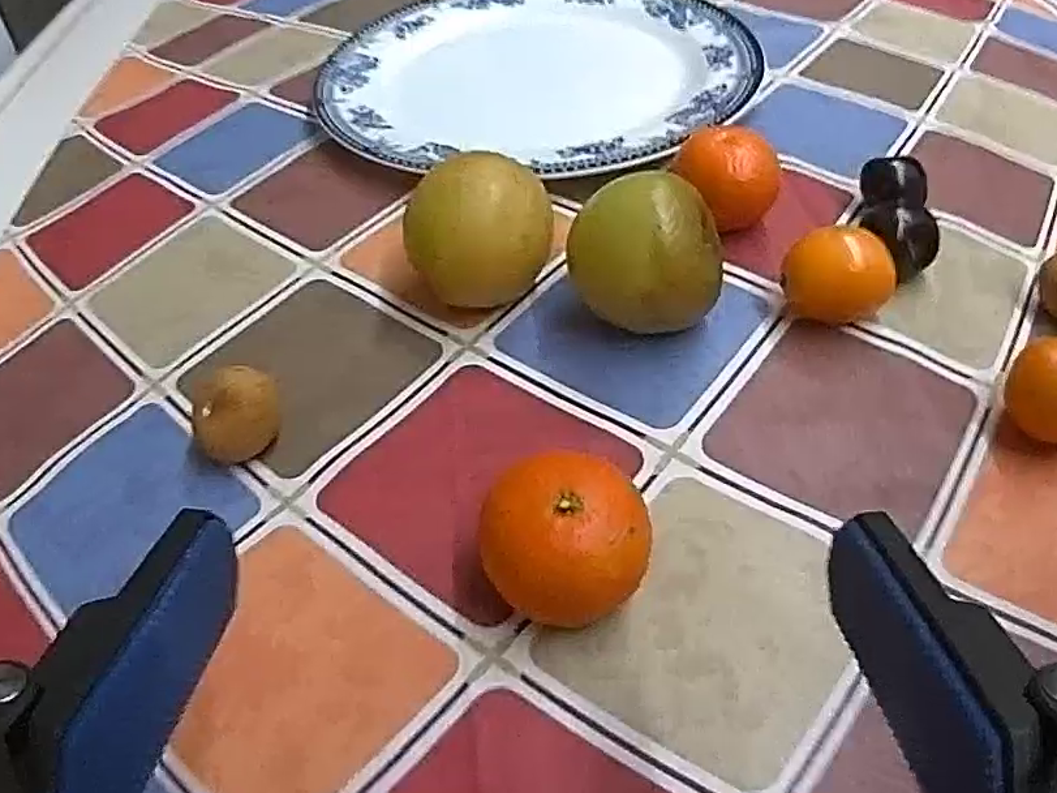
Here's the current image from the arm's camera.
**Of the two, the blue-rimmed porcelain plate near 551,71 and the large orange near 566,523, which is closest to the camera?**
Of the blue-rimmed porcelain plate near 551,71 and the large orange near 566,523, the shallower in depth is the large orange.

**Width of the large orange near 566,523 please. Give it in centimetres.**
The physical width of the large orange near 566,523 comes out to 3.8 cm.

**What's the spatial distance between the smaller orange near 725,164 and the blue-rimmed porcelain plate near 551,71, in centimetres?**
From the smaller orange near 725,164 to the blue-rimmed porcelain plate near 551,71 it is 14.7 cm.

